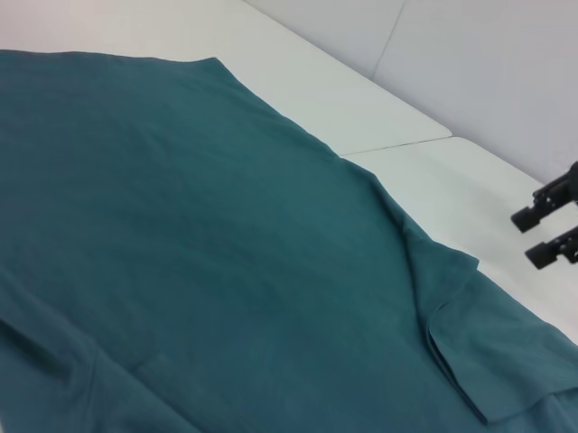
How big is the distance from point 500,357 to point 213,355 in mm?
229

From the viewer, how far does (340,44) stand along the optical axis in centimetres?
104.4

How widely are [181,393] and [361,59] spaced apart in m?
0.834

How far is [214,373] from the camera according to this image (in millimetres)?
334

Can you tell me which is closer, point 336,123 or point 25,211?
point 25,211

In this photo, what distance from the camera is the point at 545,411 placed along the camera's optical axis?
0.395m

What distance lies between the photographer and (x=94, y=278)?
0.367 m

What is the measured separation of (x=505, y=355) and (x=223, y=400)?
235 mm

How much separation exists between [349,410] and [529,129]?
2.178 feet

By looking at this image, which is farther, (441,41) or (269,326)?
(441,41)

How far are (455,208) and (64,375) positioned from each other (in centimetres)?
49.5

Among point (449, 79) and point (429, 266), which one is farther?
point (449, 79)

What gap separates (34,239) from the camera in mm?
378

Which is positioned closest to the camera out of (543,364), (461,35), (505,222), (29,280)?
(29,280)

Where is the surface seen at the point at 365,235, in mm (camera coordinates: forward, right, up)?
(524, 79, -16)

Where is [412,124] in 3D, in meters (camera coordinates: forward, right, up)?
(0.877, 0.206, 0.152)

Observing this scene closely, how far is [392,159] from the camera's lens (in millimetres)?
724

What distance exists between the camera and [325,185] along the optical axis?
1.921 ft

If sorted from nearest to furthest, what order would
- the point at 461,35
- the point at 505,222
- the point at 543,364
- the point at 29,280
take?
the point at 29,280
the point at 543,364
the point at 505,222
the point at 461,35

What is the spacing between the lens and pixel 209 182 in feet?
1.690

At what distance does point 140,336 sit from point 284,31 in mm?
888

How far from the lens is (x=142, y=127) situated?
0.563m

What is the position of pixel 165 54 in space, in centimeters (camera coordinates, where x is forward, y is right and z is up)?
(76.5, -16.2, 22.8)
